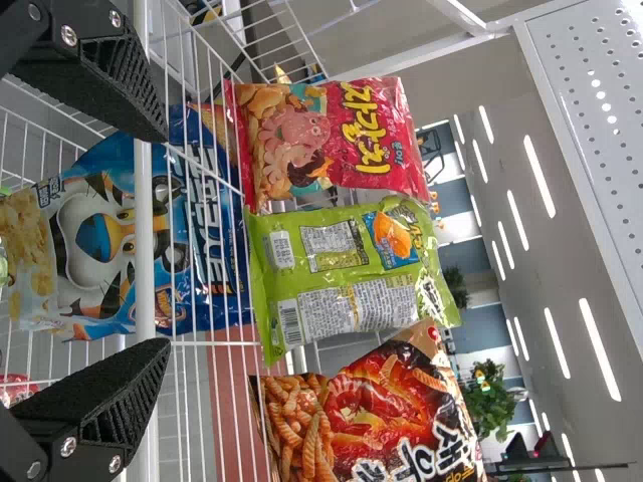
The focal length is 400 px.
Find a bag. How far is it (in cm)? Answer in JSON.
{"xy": [354, 268], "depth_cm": 41.4}
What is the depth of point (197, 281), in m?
0.433
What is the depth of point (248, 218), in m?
0.423
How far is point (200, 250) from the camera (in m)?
0.440
